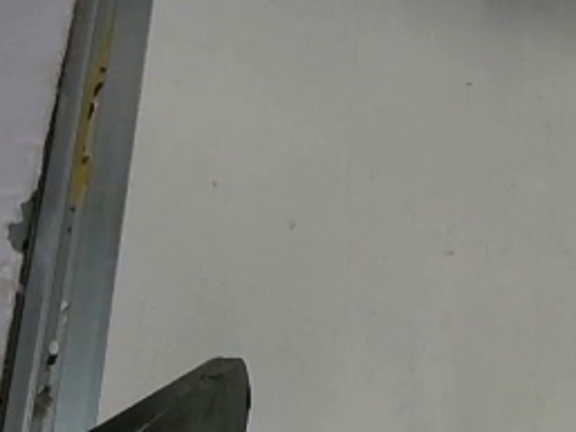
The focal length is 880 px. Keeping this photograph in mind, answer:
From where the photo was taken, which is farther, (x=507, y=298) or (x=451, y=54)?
(x=451, y=54)

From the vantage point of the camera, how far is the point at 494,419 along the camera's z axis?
0.32 metres

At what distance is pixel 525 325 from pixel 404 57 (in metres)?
0.14

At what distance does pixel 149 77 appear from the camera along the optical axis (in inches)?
16.19

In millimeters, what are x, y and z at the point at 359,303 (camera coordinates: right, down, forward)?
(29, 35, 350)

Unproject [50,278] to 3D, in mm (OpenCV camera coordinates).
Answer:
(-93, 26, 375)

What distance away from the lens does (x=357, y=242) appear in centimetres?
36.2

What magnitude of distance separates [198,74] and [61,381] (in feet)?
0.47

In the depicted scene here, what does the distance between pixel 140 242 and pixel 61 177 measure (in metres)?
0.05

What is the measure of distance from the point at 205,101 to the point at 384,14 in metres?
0.09

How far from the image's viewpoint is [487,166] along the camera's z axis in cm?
36.9

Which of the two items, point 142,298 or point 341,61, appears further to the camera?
point 341,61

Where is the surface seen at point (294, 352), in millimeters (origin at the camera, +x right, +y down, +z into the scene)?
(3, 53, 345)

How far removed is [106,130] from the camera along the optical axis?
1.319 feet

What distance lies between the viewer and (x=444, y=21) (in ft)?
1.33

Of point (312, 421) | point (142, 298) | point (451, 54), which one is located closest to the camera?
point (312, 421)

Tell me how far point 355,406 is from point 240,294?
65mm

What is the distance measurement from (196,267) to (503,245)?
0.12 m

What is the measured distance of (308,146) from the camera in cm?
38.4

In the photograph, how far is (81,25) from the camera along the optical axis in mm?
430

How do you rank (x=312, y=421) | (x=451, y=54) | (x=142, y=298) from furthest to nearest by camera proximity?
(x=451, y=54) → (x=142, y=298) → (x=312, y=421)

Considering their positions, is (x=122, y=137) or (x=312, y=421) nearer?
(x=312, y=421)

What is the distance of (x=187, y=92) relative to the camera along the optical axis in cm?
40.4
